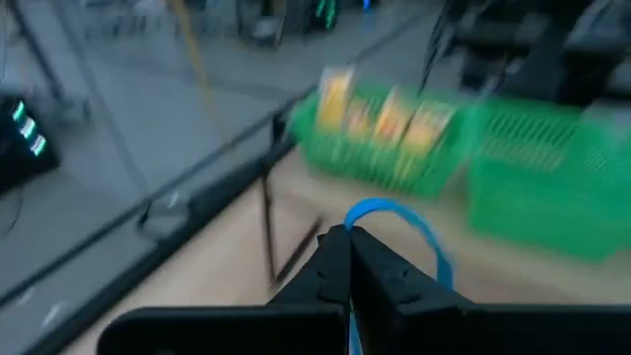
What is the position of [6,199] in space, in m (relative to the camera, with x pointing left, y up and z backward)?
(1.749, -0.107, -1.776)

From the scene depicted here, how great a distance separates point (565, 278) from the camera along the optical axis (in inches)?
8.69

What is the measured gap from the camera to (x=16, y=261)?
4.737 feet

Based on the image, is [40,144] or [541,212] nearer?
[541,212]

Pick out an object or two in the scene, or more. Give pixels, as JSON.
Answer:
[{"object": "thin blue ring", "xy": [399, 219]}]

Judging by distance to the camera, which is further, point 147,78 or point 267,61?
point 267,61

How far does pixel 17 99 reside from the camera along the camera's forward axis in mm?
1772

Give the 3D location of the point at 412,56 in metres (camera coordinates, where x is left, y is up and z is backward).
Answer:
(-1.126, 1.477, -3.790)

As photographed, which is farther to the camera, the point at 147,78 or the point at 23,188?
the point at 147,78

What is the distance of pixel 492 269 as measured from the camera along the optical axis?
227 mm

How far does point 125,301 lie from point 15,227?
1.817 metres

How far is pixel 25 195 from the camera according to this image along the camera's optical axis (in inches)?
70.87

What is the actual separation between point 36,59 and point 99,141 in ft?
2.589

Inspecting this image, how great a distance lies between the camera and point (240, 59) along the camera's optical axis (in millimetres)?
3699

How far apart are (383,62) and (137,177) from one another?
2818mm

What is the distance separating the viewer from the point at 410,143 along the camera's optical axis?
0.298m

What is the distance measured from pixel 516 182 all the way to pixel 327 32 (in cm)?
482.0

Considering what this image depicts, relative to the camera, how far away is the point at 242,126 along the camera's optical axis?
2450mm
